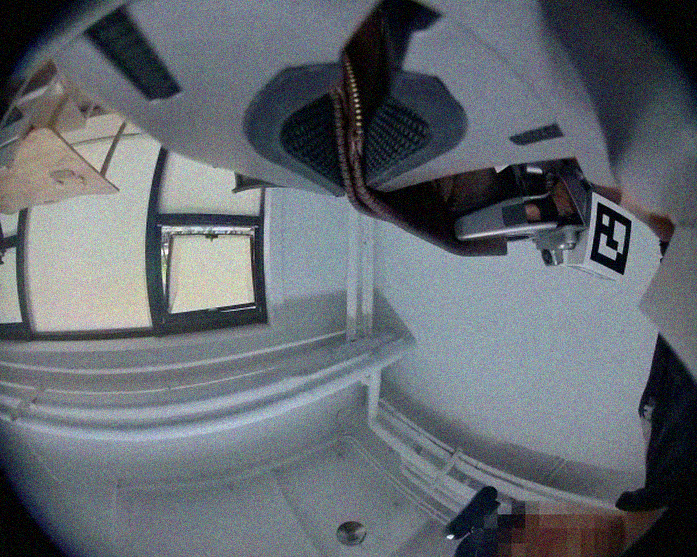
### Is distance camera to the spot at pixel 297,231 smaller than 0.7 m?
no

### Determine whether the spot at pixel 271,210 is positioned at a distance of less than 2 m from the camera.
yes

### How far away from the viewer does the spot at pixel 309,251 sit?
Depth: 1.44 m.

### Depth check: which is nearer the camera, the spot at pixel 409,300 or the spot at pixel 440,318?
The spot at pixel 440,318 is nearer the lens.

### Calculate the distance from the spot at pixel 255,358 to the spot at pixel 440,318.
1.53 m

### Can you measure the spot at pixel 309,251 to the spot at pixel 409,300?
Estimated: 1.02 m.

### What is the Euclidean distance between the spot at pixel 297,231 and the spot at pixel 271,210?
Approximately 0.27 m.

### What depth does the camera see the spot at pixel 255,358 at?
It's roughly 1.21 m from the lens.

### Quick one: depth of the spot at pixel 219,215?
Close to 1.22 m.

